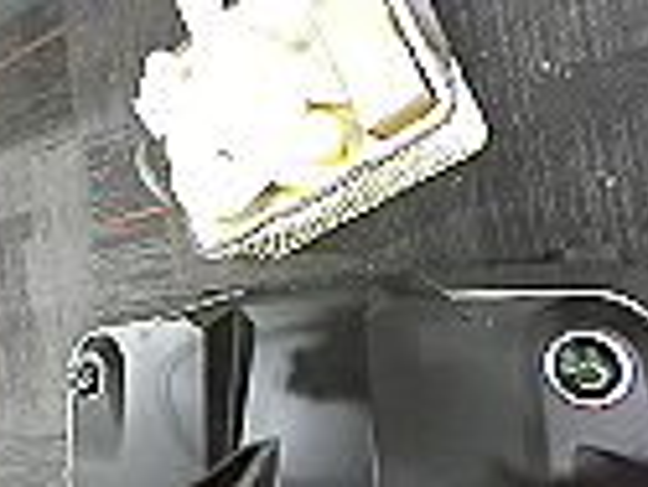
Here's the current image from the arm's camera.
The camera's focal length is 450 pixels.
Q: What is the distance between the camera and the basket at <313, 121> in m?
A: 0.612 m
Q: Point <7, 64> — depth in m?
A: 1.122 m
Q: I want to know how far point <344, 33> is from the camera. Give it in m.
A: 0.541 m
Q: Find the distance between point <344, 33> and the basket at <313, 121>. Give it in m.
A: 0.118 m
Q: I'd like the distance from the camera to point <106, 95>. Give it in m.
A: 0.963 m
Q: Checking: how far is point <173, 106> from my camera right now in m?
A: 0.599 m
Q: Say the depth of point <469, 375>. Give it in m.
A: 0.362 m
